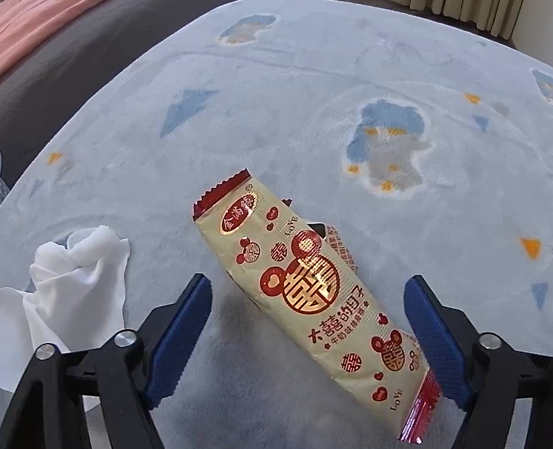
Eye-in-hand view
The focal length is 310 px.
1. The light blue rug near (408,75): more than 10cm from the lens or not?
yep
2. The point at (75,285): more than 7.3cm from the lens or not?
yep
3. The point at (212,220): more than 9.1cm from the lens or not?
yep
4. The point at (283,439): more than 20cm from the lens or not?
nope
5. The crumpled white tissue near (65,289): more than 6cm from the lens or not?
yep
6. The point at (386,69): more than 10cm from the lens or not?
yep
